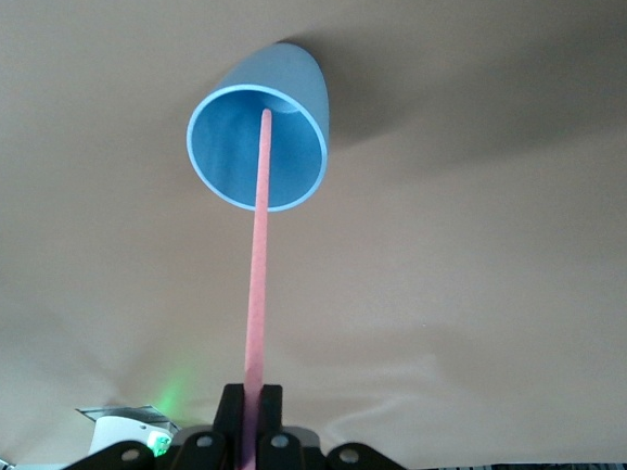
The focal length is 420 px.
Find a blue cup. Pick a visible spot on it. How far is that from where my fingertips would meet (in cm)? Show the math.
Where the fingertips would meet: pixel (254, 409), depth ≈ 16.4 cm
Blue cup: pixel (278, 78), depth ≈ 21.3 cm
Forward = object depth − fingertip depth = 21.3 − 16.4 = 4.9 cm
Right of the fingertips ≈ 0.9 cm
Down from the fingertips ≈ -15.0 cm
Straight-line distance = √(forward² + right² + down²) = √(4.9² + 0.9² + (-15.0)²) = 15.8 cm
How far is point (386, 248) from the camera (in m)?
0.395
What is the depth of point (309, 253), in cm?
41.5
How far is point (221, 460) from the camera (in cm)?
11.1
